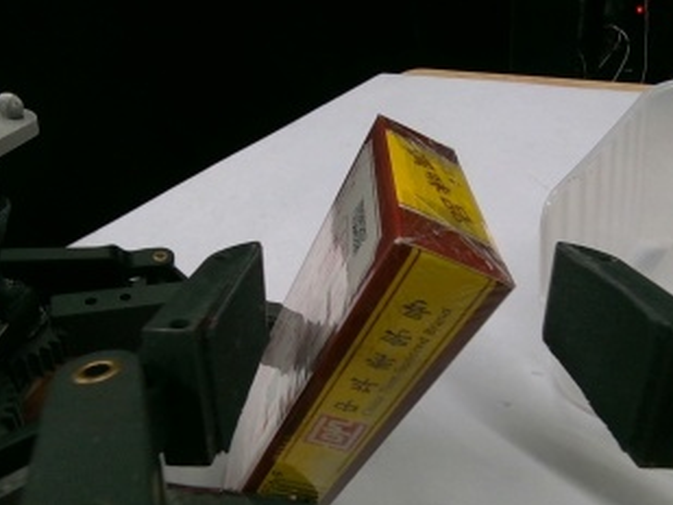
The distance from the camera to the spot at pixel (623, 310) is 7.4 centimeters.
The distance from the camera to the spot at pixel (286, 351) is 12.2 centimeters.
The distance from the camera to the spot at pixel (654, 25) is 159.2 centimeters.
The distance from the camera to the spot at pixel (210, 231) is 40.1 centimeters.
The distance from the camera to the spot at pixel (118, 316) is 14.4 centimeters.
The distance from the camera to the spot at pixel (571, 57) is 141.8 centimeters.
